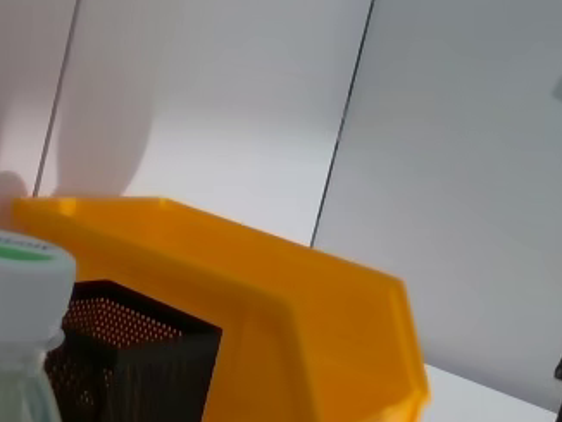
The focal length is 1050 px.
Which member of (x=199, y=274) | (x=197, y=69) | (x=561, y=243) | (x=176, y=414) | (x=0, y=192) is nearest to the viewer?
(x=176, y=414)

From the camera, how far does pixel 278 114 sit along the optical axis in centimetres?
85.8

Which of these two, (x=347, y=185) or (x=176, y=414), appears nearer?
(x=176, y=414)

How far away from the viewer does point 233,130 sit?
2.635ft

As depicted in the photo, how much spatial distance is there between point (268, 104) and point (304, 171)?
0.110 m

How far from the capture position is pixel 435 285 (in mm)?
940

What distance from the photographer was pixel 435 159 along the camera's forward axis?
937 mm

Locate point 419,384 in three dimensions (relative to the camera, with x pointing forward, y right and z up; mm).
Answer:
(605, 79, -99)

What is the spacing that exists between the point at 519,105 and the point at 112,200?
405 millimetres

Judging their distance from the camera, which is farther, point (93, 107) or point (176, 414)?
point (93, 107)

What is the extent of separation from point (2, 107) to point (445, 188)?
466mm

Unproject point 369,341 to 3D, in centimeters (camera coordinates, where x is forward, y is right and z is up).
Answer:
(61.7, 5.2, -7.6)

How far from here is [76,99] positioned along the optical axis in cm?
63.0

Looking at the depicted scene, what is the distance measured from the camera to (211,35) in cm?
73.6

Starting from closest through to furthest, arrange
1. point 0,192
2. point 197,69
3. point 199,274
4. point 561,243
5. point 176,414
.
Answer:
point 176,414, point 199,274, point 0,192, point 197,69, point 561,243

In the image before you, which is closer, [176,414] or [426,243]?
[176,414]

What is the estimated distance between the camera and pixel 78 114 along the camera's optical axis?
2.087ft

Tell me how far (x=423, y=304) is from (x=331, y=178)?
0.144 metres

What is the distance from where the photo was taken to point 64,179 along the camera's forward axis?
643 millimetres

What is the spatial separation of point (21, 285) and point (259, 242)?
0.436 metres

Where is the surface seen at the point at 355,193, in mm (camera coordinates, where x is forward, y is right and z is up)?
(970, 69, 16)

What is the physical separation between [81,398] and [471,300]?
567 mm

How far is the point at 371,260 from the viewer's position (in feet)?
3.168
